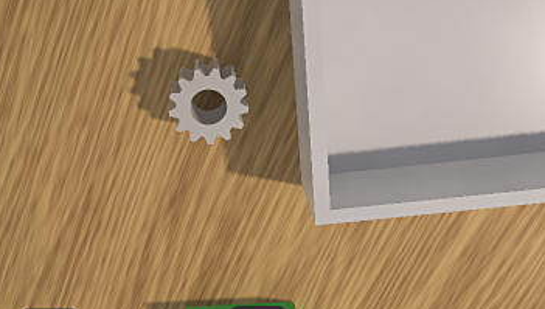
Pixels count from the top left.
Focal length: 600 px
What's the range from the camera to the gear at pixel 208,118 in cm? Roughly is fine.
Answer: About 21 cm.
Relative to the camera, is the spot at 44,59 nearer than the spot at 443,275?
Answer: Yes.
Depth to the spot at 202,190, please. Report lengths in cm. Roughly is fine.
Answer: Approximately 23 cm.
Compare the spot at 381,11 with the spot at 132,283: which one is closer to the camera?
Answer: Should be the spot at 381,11.
